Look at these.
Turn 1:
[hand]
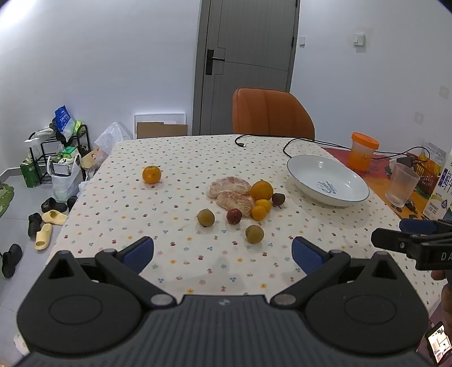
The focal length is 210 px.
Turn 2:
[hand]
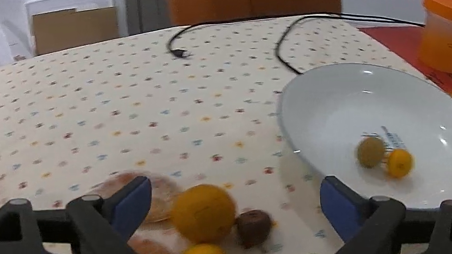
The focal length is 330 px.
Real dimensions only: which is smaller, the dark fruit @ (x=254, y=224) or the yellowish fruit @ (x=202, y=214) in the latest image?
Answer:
The dark fruit.
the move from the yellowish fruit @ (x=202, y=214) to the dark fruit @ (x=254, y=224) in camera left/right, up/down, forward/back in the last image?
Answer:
Right: 1.3 inches, down: 0.4 inches and forward: 0.4 inches.
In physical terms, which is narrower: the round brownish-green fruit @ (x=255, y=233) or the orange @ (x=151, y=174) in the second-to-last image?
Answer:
The round brownish-green fruit.
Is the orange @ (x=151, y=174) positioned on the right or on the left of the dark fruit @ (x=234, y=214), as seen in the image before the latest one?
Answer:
Left.
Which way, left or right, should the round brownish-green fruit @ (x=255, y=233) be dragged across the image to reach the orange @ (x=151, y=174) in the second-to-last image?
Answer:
Left.
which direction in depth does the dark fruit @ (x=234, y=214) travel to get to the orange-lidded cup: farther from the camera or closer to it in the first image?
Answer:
Farther.
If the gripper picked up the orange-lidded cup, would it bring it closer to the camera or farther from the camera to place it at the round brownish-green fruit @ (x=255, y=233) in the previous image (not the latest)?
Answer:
Closer.
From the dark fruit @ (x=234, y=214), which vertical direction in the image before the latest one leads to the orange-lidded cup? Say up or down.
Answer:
Up.
